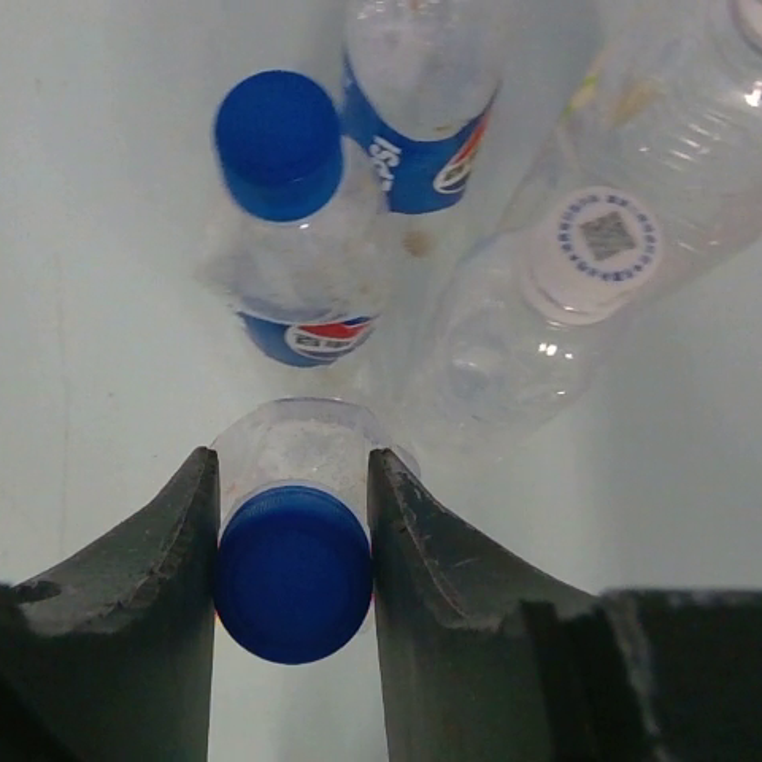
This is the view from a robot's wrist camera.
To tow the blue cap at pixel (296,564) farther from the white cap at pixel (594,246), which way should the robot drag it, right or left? Left.
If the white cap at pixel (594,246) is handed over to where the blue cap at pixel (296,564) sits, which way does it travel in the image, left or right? Left.
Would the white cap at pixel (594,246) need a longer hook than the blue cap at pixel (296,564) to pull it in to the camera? Yes.
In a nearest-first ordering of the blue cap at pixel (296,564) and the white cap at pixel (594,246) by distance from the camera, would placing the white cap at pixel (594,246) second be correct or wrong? Correct.
